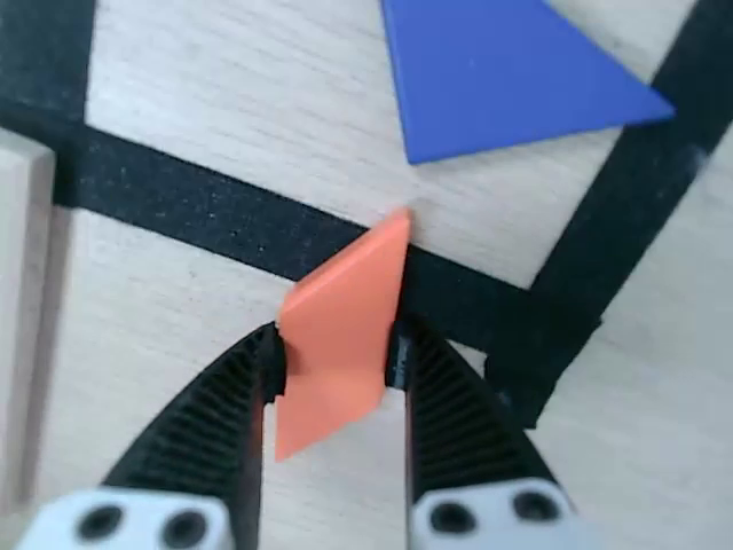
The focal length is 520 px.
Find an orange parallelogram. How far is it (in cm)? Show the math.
Pixel: (345, 311)
Opposite edges: (276, 322), (388, 342)
Apparent size = √((388 - 276)² + (342 - 322)²) = 114 px
Actual size ≈ 2.6 cm
Depth = focal length · actual size / apparent size = 520 · 2.6 / 114 = 11.9 cm
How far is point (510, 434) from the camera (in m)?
0.091
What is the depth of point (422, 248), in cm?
11.3
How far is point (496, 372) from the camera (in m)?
0.126
